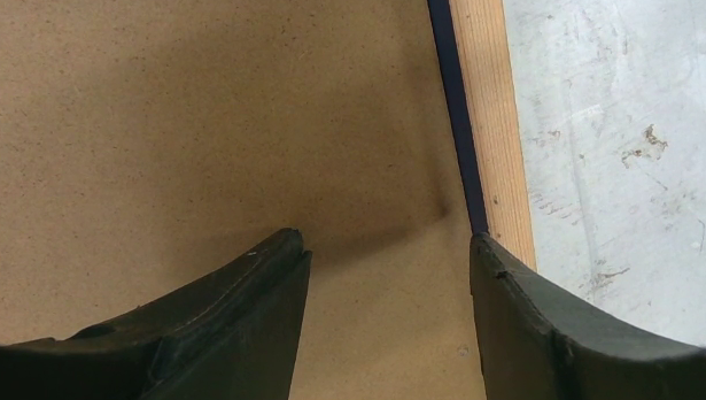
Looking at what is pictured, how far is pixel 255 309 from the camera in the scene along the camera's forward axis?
102 mm

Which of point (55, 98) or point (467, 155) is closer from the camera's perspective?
point (55, 98)

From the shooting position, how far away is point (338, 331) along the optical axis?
0.568 feet

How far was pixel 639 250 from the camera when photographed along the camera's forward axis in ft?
0.660

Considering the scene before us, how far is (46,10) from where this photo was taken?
117 mm

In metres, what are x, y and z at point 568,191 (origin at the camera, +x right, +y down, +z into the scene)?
(0.081, -0.003, 0.179)

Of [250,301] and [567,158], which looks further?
[567,158]

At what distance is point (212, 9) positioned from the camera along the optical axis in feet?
0.408

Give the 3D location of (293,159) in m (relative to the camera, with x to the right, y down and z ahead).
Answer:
(-0.017, -0.012, 0.145)

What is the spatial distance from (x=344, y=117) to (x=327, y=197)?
0.025m

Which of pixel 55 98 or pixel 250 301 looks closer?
pixel 250 301

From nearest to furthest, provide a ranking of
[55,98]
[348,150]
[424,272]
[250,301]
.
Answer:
[250,301] → [55,98] → [348,150] → [424,272]

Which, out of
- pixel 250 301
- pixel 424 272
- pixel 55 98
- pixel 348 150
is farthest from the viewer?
pixel 424 272

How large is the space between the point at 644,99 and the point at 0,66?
0.636 ft

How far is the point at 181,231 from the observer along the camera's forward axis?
0.145 metres

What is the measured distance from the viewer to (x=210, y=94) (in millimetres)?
133

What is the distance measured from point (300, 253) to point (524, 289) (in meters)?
0.069

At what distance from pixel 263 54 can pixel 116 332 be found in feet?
0.264

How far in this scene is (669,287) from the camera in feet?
0.708

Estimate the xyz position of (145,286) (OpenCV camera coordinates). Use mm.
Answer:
(-59, 25, 149)

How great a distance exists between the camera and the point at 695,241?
0.681 feet

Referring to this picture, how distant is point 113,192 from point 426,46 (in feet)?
0.309

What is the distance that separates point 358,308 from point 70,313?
8.4 centimetres
